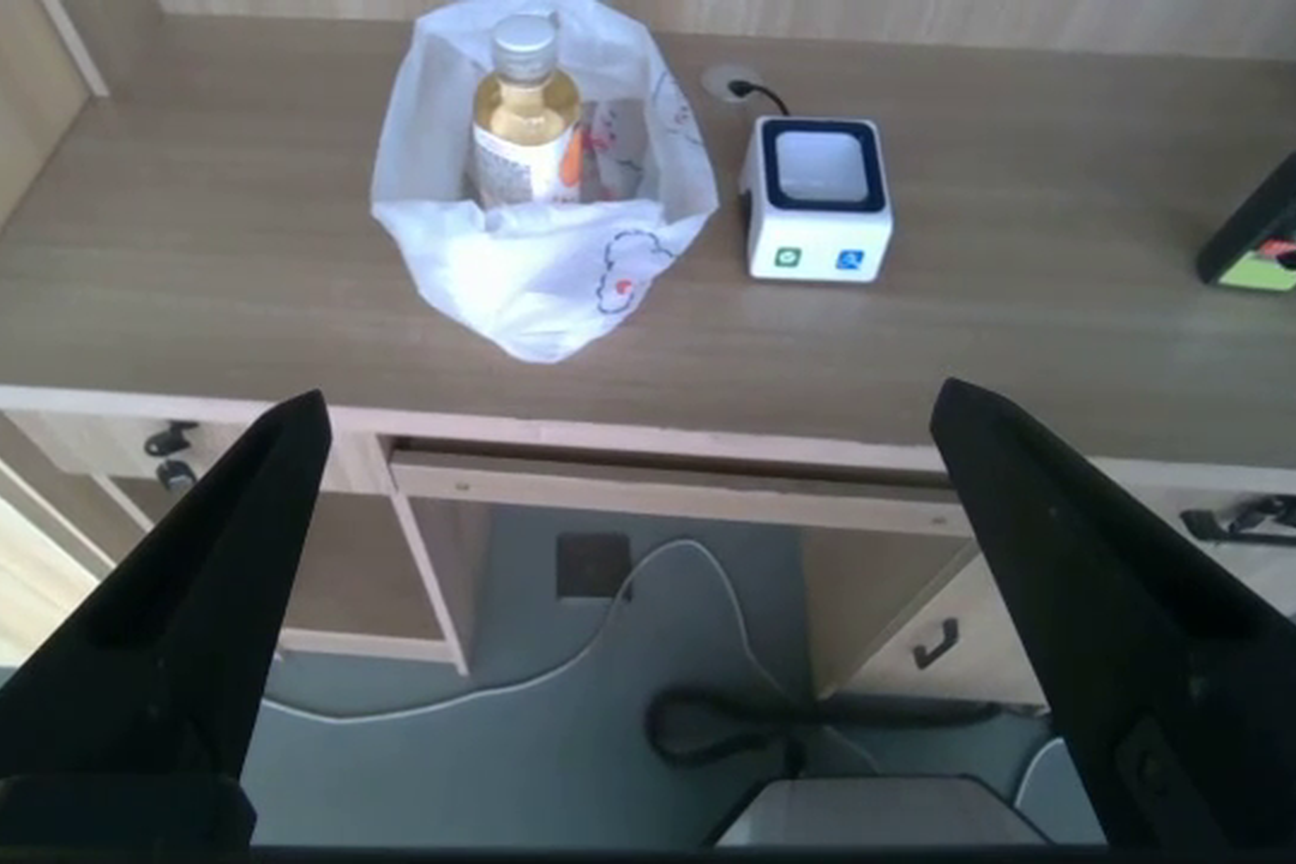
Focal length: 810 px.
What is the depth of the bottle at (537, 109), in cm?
51.1
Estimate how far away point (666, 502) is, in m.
0.643
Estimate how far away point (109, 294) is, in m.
0.602
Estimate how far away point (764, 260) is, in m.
0.590
